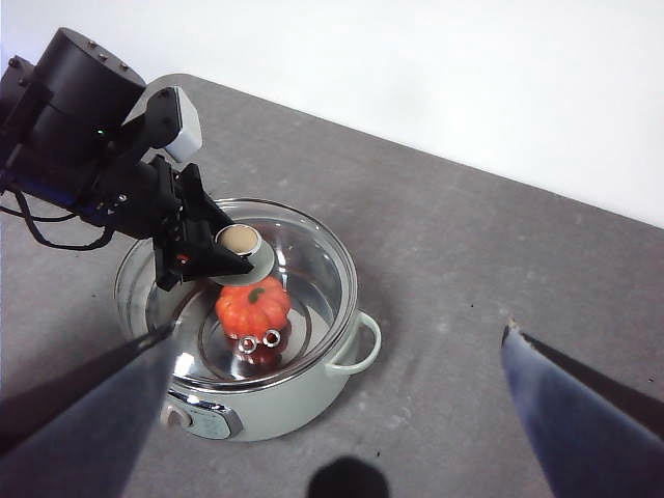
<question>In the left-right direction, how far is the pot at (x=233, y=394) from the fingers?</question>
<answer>left by 9 centimetres</answer>
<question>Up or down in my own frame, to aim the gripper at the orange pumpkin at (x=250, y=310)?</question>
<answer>down</answer>
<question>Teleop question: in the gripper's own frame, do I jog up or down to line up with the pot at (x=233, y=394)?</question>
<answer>down</answer>
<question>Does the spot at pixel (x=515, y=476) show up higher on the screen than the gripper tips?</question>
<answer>no</answer>
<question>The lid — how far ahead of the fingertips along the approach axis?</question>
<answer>~41 centimetres</answer>
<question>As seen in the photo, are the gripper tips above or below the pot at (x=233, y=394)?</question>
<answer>above</answer>
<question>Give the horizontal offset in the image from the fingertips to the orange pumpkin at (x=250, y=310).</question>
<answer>left by 10 centimetres</answer>
